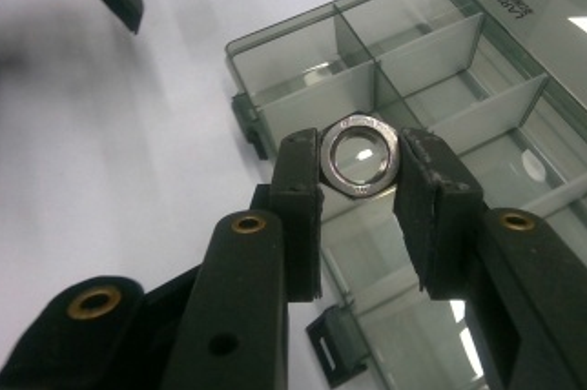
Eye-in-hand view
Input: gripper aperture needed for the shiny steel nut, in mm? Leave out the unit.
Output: 18
